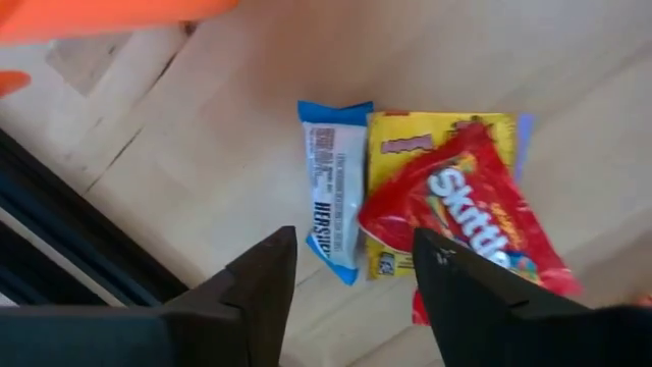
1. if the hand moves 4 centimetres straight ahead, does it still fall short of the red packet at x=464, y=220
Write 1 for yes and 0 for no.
0
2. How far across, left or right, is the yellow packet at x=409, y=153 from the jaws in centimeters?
2.5 centimetres right.
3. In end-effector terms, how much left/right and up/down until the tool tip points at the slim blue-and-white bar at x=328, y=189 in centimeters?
1.0 centimetres left / 0.4 centimetres up.
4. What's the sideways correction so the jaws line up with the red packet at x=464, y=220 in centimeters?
4.7 centimetres right.
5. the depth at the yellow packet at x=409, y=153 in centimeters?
14.6 centimetres.
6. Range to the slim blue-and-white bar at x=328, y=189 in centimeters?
14.6 centimetres.
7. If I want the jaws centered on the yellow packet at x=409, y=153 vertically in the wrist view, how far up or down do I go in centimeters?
1.9 centimetres up.
